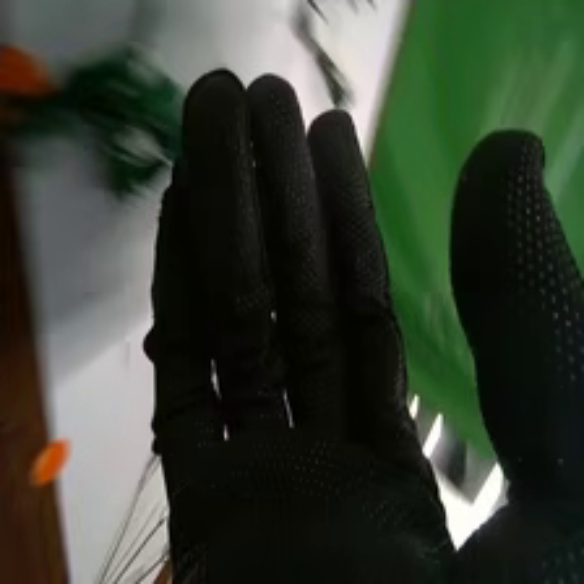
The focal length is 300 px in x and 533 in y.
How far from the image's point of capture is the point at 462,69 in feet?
3.771

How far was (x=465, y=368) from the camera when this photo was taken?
4.273ft

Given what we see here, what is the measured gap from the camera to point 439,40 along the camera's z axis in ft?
3.839

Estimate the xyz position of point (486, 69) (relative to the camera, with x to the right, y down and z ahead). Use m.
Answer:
(0.731, -0.475, 1.116)

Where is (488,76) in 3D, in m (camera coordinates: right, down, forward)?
(0.741, -0.458, 1.115)

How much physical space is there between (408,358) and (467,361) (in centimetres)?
25.3

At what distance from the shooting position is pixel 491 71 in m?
1.109

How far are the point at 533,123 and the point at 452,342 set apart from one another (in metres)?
0.562

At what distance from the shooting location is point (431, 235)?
1.298m

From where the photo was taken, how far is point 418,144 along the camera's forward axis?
1267 millimetres

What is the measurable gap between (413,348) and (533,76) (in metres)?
0.745

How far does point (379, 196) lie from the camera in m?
1.375

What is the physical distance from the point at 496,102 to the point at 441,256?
15.17 inches

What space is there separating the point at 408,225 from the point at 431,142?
0.721ft

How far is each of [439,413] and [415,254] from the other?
44.1 cm

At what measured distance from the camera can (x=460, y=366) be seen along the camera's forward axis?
1.311 m

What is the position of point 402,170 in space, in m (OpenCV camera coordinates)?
(0.482, -0.300, 1.312)

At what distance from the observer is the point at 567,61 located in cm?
100.6
